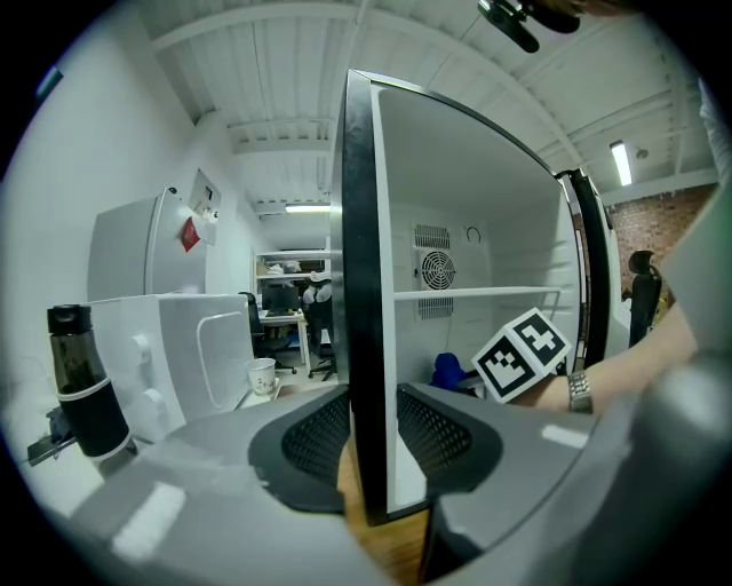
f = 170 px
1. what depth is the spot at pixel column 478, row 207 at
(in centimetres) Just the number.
32.9
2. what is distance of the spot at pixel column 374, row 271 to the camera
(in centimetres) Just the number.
9.8
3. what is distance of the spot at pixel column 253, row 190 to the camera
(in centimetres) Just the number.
242.4
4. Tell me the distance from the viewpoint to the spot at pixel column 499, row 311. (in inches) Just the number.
14.6
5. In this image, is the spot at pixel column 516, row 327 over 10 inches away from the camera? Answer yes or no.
no
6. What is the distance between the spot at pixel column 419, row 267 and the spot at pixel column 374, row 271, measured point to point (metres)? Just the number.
0.254
